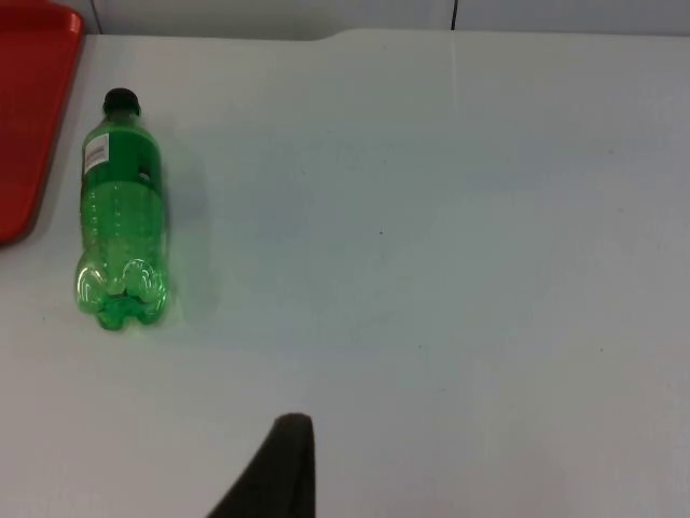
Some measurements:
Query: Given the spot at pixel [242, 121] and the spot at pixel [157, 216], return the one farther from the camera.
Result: spot at pixel [242, 121]
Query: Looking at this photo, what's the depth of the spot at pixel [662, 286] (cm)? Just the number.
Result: 49.8
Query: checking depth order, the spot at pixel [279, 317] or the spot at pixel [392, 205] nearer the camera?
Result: spot at pixel [279, 317]
